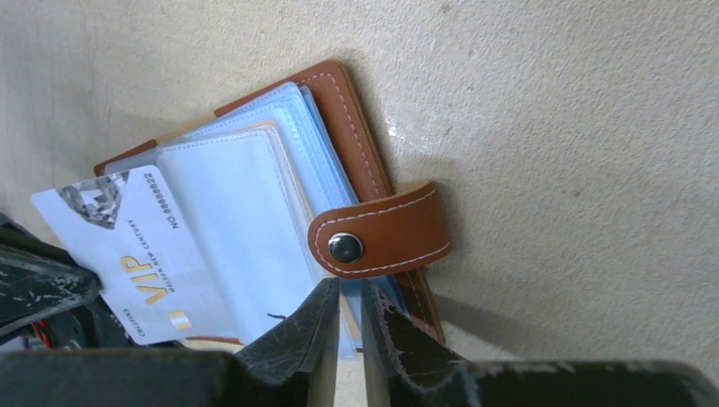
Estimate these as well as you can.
what is distance of the spot at pixel (378, 39) to the camera
Measure in millimetres.

122

In the actual world, the spot at pixel (151, 281) is how far from the spot at pixel (484, 189) in millimetres?

143

Please tell me the depth of the spot at pixel (658, 179) as seen from the camera. Measure in millimetres.

99

depth check: the spot at pixel (151, 281) vs the spot at pixel (669, 320), which is farther

spot at pixel (151, 281)

Please tell me the depth of the spot at pixel (176, 174) as seen from the camera. Measure in millimetres.

161

